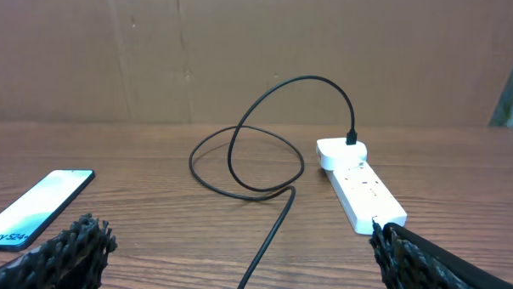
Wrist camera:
Question: Compute the depth of the phone in camera coordinates. Tell me briefly.
Answer: About 33.4 cm from the camera.

Question: Operator check: the phone left or right of TCP? Tell me briefly.
Answer: Easy: left.

